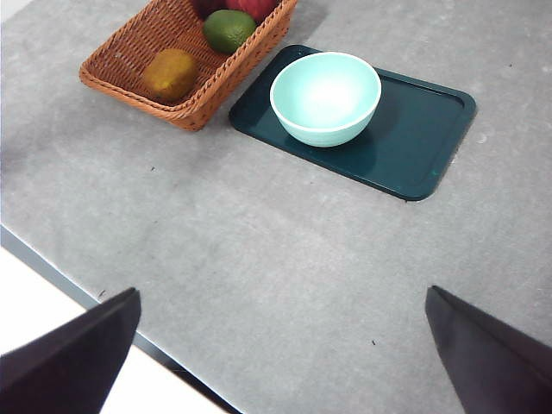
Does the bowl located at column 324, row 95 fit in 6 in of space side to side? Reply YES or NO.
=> YES
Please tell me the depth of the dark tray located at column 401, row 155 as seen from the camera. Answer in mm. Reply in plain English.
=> The dark tray located at column 401, row 155 appears at a camera distance of 434 mm.
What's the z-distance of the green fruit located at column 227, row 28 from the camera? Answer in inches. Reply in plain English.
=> The estimated depth of the green fruit located at column 227, row 28 from the camera is 20 in.
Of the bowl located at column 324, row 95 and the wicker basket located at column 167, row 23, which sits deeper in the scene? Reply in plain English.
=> From the camera's viewpoint, the farther of the bowl located at column 324, row 95 and the wicker basket located at column 167, row 23 is the wicker basket.
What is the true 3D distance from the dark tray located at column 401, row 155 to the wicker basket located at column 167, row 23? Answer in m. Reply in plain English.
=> Measured in 3D, the distance from the dark tray located at column 401, row 155 to the wicker basket located at column 167, row 23 is 0.39 m.
